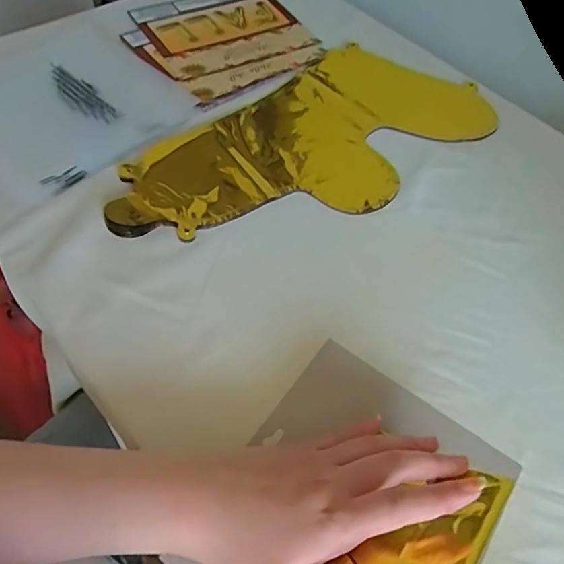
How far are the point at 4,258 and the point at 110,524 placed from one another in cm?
24.5

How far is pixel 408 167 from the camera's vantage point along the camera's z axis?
1.690 ft

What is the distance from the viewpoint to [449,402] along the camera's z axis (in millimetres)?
376

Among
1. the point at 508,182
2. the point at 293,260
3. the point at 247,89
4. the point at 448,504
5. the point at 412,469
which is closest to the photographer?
the point at 448,504

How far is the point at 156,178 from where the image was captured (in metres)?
0.464

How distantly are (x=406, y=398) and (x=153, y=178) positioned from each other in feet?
0.958

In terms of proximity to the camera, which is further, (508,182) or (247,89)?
(247,89)

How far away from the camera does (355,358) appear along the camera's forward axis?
0.392m

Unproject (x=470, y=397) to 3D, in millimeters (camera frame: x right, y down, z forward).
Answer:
(142, 87, 378)

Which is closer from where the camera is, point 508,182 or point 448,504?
point 448,504

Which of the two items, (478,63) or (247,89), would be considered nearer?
(247,89)

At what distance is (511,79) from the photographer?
1.048m

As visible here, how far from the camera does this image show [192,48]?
0.593 metres

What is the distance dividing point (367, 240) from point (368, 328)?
0.290ft

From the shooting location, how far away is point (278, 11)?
2.147ft

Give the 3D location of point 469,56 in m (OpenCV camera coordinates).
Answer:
(0.370, -0.445, 0.993)

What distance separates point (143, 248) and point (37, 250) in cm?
8.8

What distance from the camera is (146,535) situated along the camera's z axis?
0.287 meters

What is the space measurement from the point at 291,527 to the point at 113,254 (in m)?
0.265

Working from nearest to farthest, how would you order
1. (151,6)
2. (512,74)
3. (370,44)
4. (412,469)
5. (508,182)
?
1. (412,469)
2. (508,182)
3. (151,6)
4. (370,44)
5. (512,74)

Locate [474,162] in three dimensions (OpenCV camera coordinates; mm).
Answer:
(200, -124, 523)

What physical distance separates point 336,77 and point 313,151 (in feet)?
0.508

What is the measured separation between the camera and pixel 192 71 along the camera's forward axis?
0.566 metres
